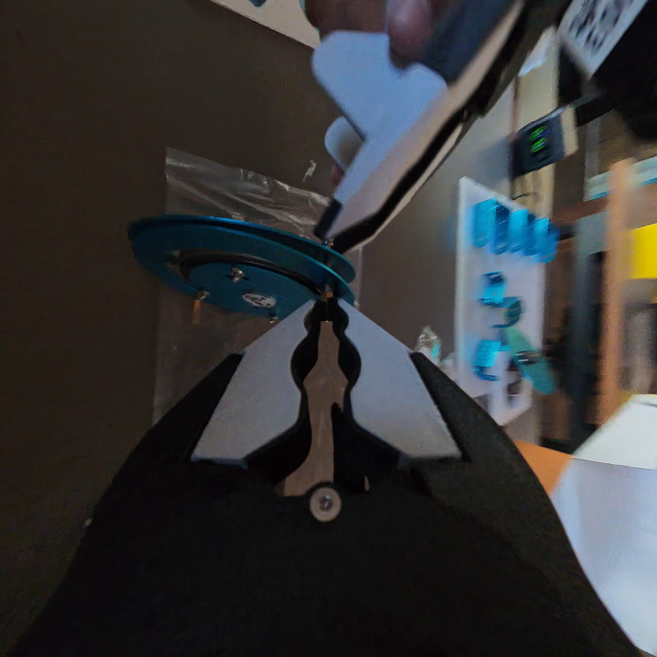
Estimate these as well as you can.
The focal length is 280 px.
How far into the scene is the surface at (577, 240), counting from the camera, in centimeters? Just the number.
103.3

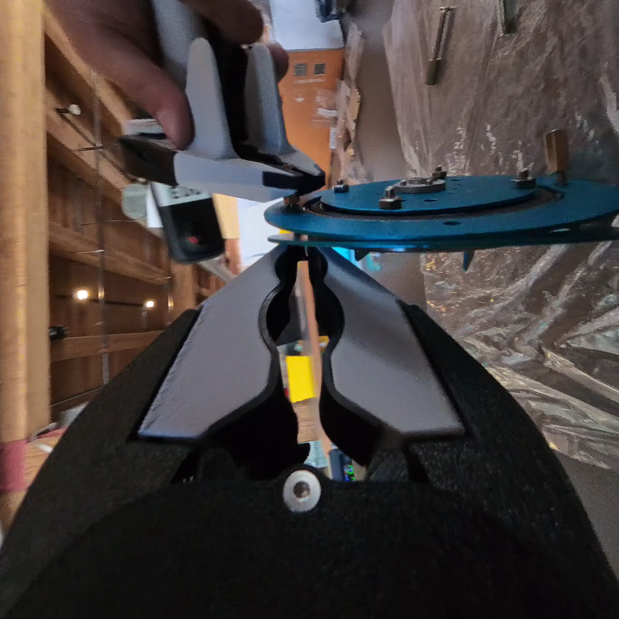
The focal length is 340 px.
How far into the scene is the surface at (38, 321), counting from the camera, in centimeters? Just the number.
270.9

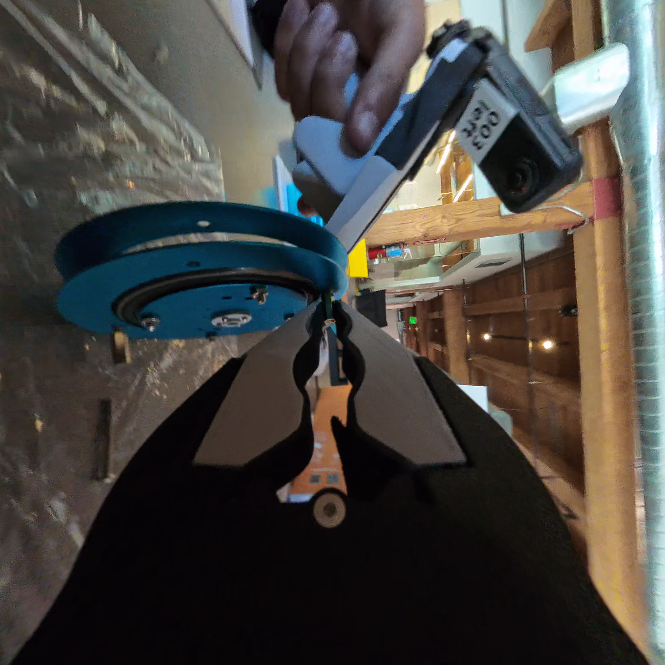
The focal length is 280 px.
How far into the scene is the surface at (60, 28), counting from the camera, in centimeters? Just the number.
12.7

